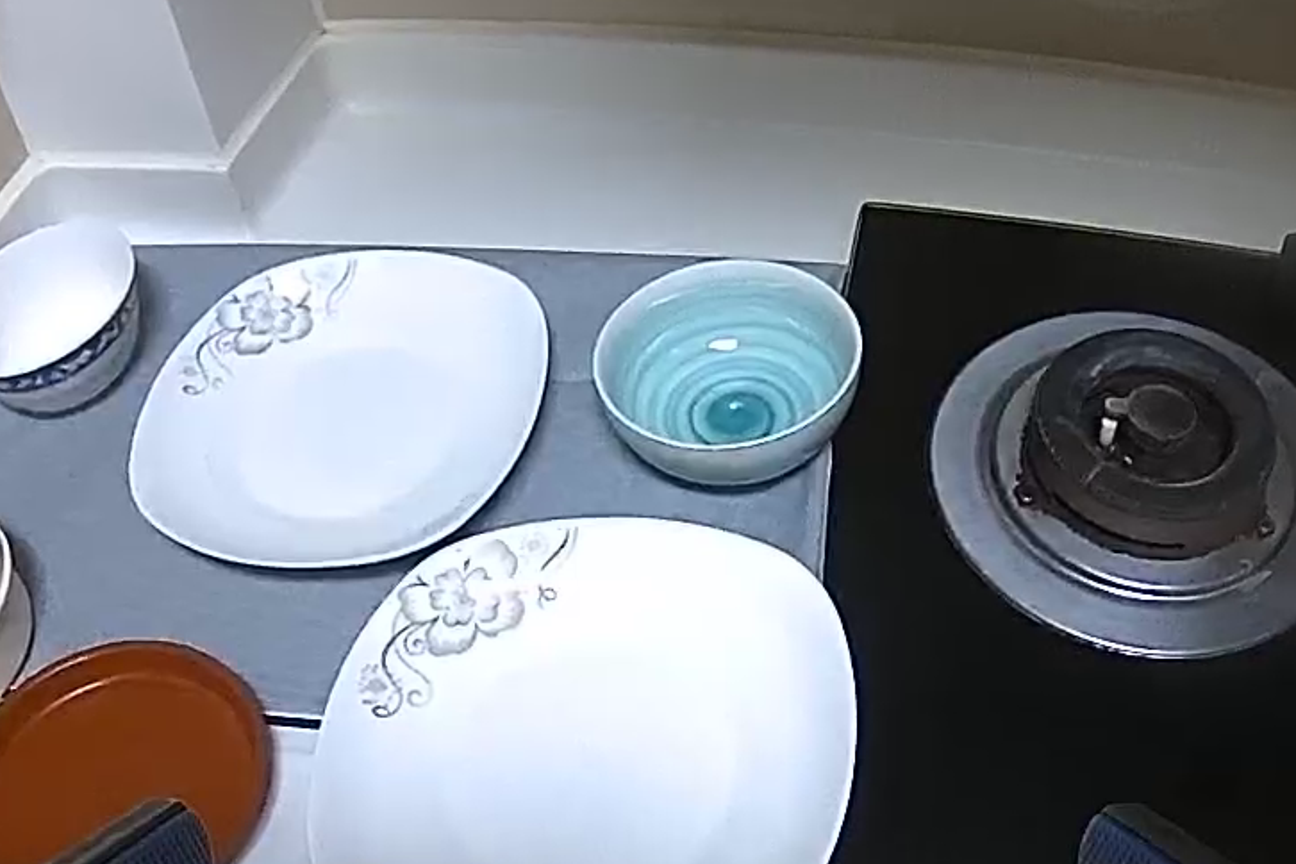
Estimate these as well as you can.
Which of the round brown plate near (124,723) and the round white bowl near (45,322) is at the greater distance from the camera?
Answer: the round white bowl
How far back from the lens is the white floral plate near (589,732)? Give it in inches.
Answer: about 21.4 inches
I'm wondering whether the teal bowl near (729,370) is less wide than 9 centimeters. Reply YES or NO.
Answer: NO
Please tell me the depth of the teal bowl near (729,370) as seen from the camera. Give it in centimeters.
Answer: about 64.7 centimeters
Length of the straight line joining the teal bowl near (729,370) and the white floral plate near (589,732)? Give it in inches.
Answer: about 7.8 inches
